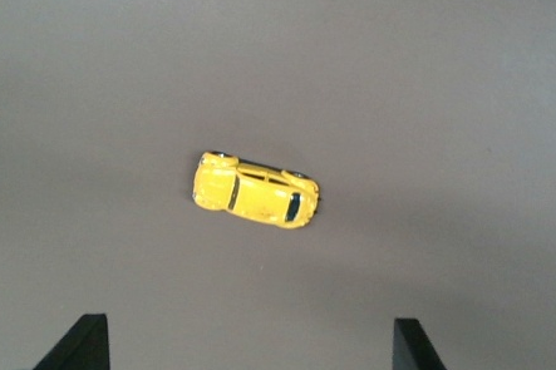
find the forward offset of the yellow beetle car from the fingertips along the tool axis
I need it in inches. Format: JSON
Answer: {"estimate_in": 9.2}
